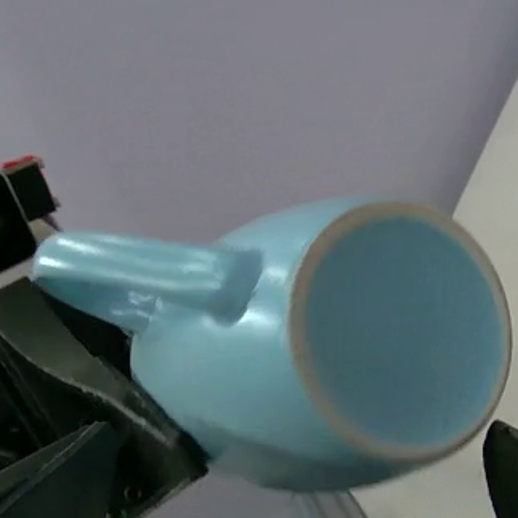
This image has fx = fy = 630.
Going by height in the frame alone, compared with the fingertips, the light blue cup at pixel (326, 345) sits higher.
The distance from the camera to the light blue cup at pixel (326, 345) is 12.6 cm.
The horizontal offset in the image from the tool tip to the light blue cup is 0.6 cm right.
